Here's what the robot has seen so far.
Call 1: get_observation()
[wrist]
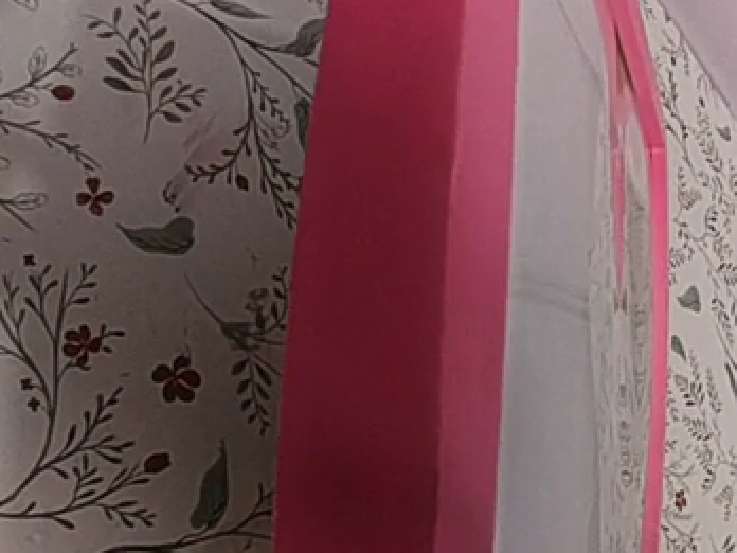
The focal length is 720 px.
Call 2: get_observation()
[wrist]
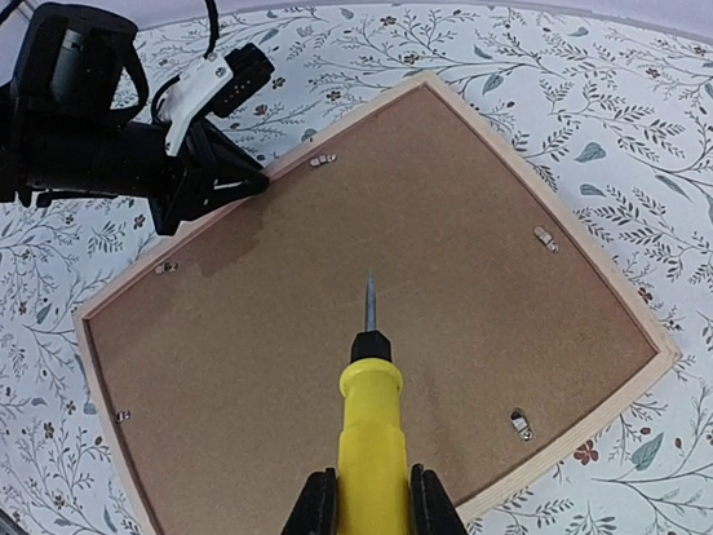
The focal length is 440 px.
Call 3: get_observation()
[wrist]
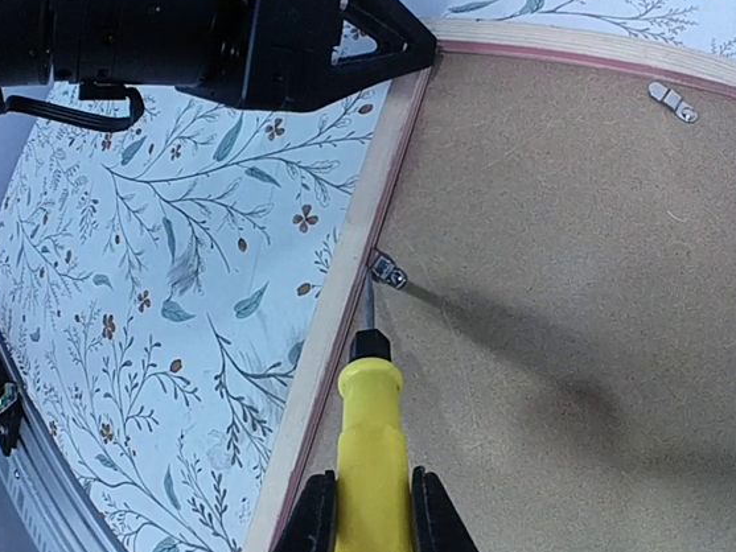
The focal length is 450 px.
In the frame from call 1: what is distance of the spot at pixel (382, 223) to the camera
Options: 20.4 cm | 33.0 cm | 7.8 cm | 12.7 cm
7.8 cm

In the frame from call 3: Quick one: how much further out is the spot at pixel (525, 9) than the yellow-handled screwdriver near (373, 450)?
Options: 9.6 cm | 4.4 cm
9.6 cm

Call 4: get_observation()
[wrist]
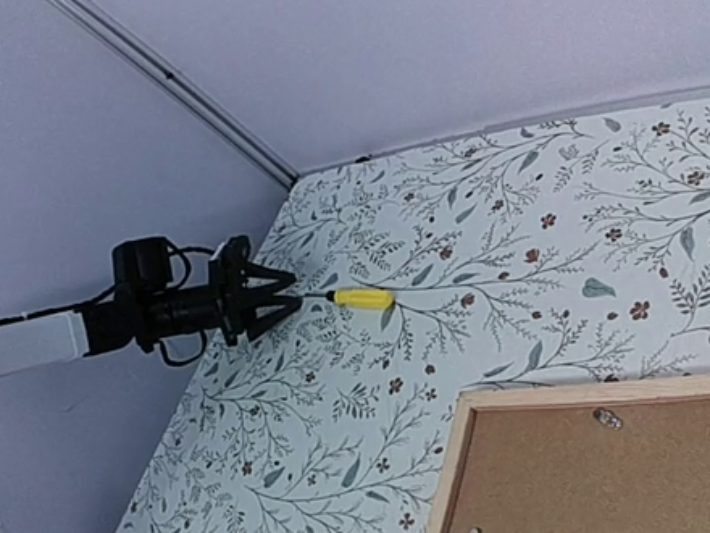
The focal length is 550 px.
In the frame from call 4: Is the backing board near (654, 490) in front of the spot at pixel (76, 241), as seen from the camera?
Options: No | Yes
Yes

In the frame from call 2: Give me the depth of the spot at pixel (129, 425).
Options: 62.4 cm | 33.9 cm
33.9 cm

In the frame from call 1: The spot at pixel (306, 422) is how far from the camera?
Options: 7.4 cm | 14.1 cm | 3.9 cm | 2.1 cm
7.4 cm

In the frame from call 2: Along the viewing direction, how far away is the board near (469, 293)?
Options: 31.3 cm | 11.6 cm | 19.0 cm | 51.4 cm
31.3 cm

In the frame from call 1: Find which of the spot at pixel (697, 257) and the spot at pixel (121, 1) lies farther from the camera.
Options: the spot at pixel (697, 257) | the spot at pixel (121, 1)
the spot at pixel (697, 257)

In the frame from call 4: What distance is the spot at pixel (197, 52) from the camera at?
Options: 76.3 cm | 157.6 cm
76.3 cm

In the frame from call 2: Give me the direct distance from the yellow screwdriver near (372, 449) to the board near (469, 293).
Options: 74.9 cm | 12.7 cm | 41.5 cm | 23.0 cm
23.0 cm

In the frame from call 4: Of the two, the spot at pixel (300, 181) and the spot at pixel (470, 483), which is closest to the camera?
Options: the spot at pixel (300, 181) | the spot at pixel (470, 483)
the spot at pixel (470, 483)

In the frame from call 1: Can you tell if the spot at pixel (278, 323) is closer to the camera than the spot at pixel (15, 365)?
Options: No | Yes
No

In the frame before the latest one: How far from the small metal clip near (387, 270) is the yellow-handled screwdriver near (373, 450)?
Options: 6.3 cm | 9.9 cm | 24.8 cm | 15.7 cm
9.9 cm

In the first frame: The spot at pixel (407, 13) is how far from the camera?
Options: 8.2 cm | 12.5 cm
8.2 cm

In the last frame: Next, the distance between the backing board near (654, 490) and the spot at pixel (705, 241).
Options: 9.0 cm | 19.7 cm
19.7 cm

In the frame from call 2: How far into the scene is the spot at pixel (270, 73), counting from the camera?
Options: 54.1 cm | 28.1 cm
28.1 cm

